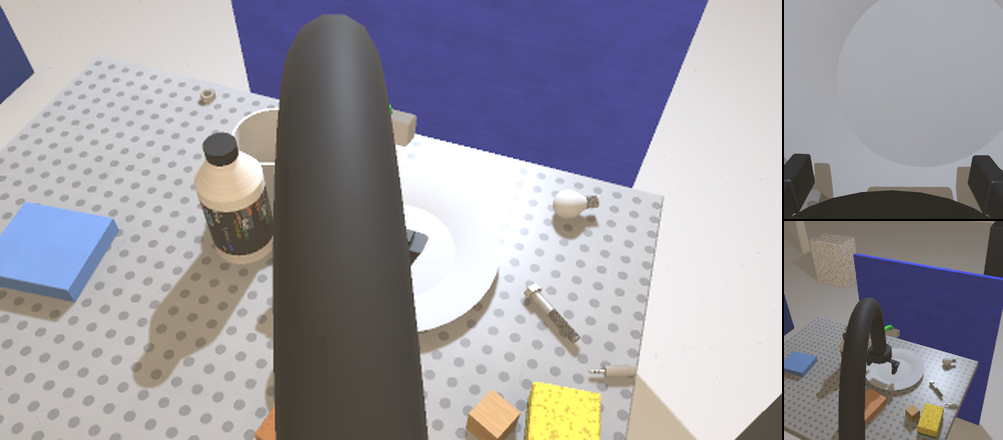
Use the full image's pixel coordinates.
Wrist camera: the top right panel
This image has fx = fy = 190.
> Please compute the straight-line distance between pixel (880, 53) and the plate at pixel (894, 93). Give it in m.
About 0.026 metres apart.
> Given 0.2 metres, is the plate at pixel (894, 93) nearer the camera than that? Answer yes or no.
Yes
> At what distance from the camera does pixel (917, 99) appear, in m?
It's 0.126 metres away.
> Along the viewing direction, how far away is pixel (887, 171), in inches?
About 5.6 inches from the camera.
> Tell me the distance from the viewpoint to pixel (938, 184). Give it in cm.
The depth is 14.4 centimetres.
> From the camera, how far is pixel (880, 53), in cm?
11.5 centimetres.
